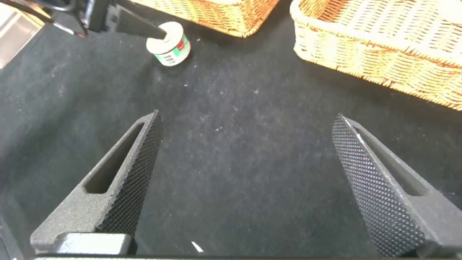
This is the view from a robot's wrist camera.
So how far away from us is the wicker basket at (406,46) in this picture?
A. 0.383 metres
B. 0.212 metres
B.
